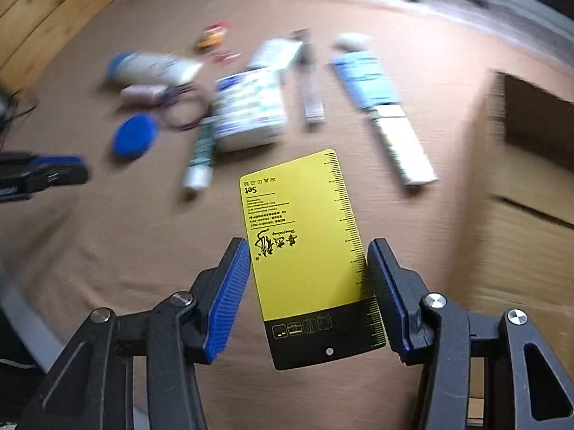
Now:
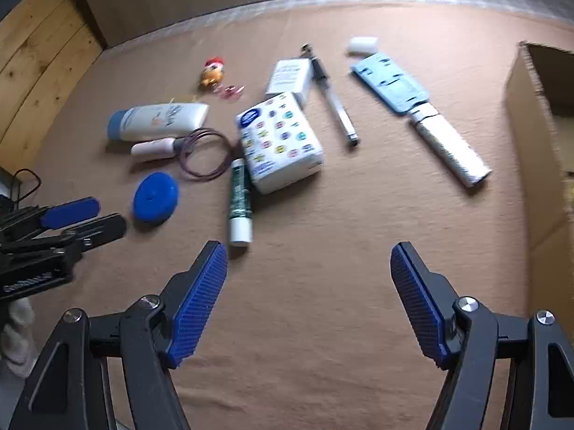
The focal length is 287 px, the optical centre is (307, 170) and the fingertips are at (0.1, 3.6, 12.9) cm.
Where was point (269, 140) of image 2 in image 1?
[238, 106]
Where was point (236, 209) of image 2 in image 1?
[194, 160]
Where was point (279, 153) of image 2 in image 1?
[242, 119]
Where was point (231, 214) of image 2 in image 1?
[189, 162]
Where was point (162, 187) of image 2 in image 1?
[142, 129]
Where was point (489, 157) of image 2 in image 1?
[439, 167]
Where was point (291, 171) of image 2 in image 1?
[247, 136]
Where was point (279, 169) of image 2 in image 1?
[238, 132]
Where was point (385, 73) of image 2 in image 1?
[363, 70]
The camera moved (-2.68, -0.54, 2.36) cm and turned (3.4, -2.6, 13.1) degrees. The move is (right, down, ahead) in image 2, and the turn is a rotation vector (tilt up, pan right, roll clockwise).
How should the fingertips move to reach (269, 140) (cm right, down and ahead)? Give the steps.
Same point in image 1: (238, 106)
Lens distortion: too large to triangulate
Estimated depth ≈ 21.5 cm
Right of the camera = (x - centre x) * depth / focal length = (269 - 307) * 21.5 / 287 = -2.8 cm
Down from the camera = (y - centre y) * depth / focal length = (140 - 170) * 21.5 / 287 = -2.2 cm
From the fingertips = (right, down, depth) - fingertips = (-2.8, -2.2, 21.5) - (0.1, 3.6, 12.9) = (-2.9, -5.8, 8.6) cm
If I closed now, would that point be between the fingertips? no
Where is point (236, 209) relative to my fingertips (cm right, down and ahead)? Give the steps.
Same point in image 1: (194, 160)
Lens distortion: too large to triangulate
Estimated depth ≈ 20.7 cm
Right of the camera ≈ -5.3 cm
Down from the camera ≈ 3.0 cm
From the fingertips = (right, down, depth) - fingertips = (-5.3, 3.0, 20.7) - (0.1, 3.6, 12.9) = (-5.4, -0.6, 7.8) cm
If I closed now, would that point be between the fingertips? no
